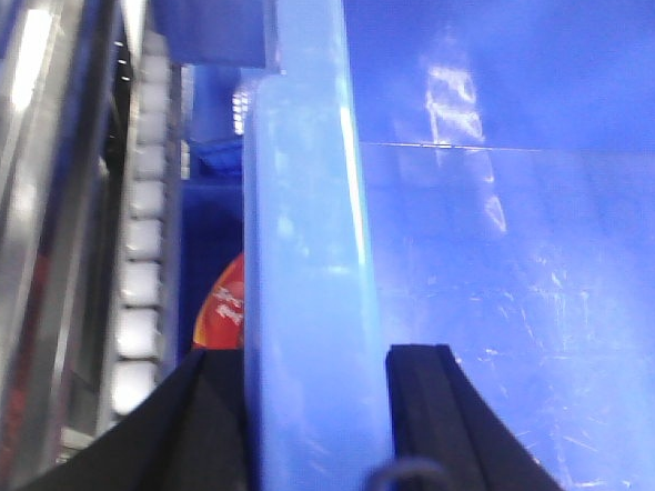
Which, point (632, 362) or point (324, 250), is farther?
point (632, 362)

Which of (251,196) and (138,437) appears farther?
(251,196)

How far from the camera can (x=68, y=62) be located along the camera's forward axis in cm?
44.1

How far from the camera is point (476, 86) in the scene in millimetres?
294

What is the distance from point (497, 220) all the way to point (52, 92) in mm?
342

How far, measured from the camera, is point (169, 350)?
0.373m

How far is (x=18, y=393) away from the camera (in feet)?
1.059

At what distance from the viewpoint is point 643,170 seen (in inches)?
13.59

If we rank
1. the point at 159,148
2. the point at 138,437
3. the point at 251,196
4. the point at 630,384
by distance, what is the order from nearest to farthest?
the point at 138,437, the point at 251,196, the point at 630,384, the point at 159,148

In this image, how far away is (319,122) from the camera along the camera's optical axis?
105 mm

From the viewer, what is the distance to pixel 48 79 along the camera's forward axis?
423mm

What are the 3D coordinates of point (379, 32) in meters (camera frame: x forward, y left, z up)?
(0.252, -0.024, 0.098)

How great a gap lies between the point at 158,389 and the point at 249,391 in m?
0.016

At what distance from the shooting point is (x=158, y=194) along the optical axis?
441 mm

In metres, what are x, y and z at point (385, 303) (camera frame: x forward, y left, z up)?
(0.288, -0.030, -0.030)

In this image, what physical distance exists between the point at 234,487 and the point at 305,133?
0.201 feet

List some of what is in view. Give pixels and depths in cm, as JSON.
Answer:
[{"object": "roller track", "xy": [140, 291], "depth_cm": 38.8}, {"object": "blue bin", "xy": [501, 313], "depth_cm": 29.8}]
